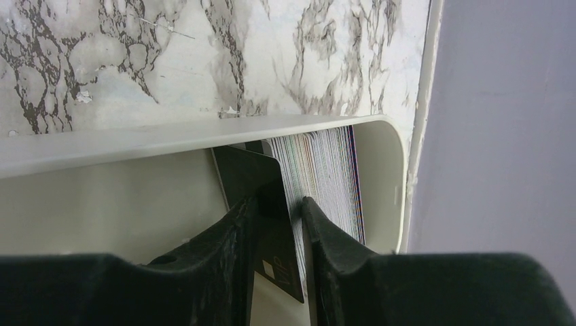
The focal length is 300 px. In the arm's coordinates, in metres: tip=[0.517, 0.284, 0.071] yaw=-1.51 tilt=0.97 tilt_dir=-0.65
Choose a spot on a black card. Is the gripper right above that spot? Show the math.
Black card: at (248, 170)
Spot straight below the gripper: (227, 184)
Error right in the image: about -0.016 m, ignoring height (the point only appears right of the landing spot because of the viewpoint)
Error up in the image: about 0.019 m
Image right, in the arm's axes = (cos(yaw), sin(yaw)) = (cos(-1.51), sin(-1.51)) = (0.061, -0.998)
Image up, in the arm's axes = (-sin(yaw), cos(yaw)) = (0.998, 0.061)
Move = error right * image right + error up * image up = -0.016 * (0.061, -0.998) + 0.019 * (0.998, 0.061) = (0.018, 0.017) m
New position = tip + move = (0.517, 0.284) + (0.018, 0.017) = (0.535, 0.301) m
Distance to move = sqrt(0.018^2 + 0.017^2) = 0.025 m
Lined up (within 0.02 m)? 0.025 >= 0.02, so no
